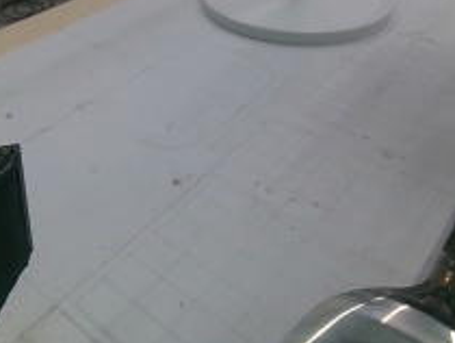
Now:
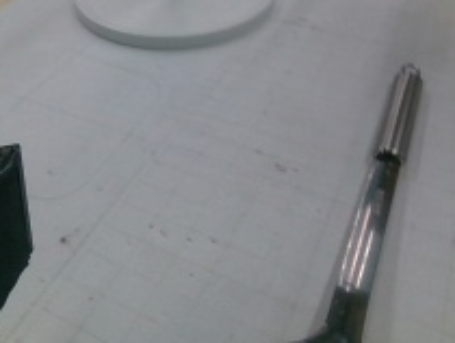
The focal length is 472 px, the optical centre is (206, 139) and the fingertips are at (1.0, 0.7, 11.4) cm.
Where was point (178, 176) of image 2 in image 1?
[286, 147]
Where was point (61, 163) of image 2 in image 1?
[179, 122]
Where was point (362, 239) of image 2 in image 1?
out of view
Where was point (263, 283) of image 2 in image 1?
[362, 247]
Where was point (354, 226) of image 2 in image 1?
out of view
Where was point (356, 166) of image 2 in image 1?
out of view
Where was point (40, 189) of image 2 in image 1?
[158, 140]
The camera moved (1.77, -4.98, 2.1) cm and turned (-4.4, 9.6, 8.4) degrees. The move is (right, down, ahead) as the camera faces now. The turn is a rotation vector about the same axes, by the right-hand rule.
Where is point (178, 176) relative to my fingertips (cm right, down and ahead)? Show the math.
Same point in image 1: (286, 147)
Lens distortion: small
Without the rotation = (286, 147) rotated by (4.4, -9.6, -8.4) degrees = (204, 105)
Disparity in y = 105 − 176 = -71 px
Pixels from centre = 105 − 139 = -34 px
Depth = (focal length × move down − pixels from centre × move ahead) ÷ disparity = (472 × (-4.98) − (-34) × 2.1) ÷ (-71) = (-2350.56 − (-71.4)) ÷ (-71) = -2279.16 ÷ (-71) = 32.1 cm
Right of the camera = (x − centre x) × depth ÷ focal length = (178 − 206) × 32.1 ÷ 472 = -1.9 cm
Down from the camera = (y − centre y) × depth ÷ focal length = (176 − 139) × 32.1 ÷ 472 = 2.5 cm
From the fingertips = (right, down, depth) − fingertips = (-1.9, 2.5, 32.1) − (1.0, 0.7, 11.4) = (-2.9, 1.8, 20.7) cm
Would closing now pinch that exact spot? no
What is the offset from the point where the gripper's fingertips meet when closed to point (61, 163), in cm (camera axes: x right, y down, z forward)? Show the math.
Same point in image 1: (179, 122)
Lens distortion: small
Without the rotation = (179, 122) rotated by (4.4, -9.6, -8.4) degrees = (93, 95)
Disparity in y = 95 − 163 = -68 px
Pixels from centre = 95 − 139 = -44 px
Depth = (focal length × move down − pixels from centre × move ahead) ÷ disparity = (472 × (-4.98) − (-44) × 2.1) ÷ (-68) = (-2350.56 − (-92.4)) ÷ (-68) = -2258.16 ÷ (-68) = 33.2 cm
Right of the camera = (x − centre x) × depth ÷ focal length = (61 − 206) × 33.2 ÷ 472 = -10.2 cm
Down from the camera = (y − centre y) × depth ÷ focal length = (163 − 139) × 33.2 ÷ 472 = 1.7 cm
From the fingertips = (right, down, depth) − fingertips = (-10.2, 1.7, 33.2) − (1.0, 0.7, 11.4) = (-11.2, 1.0, 21.8) cm
Would closing now pinch that exact spot? no
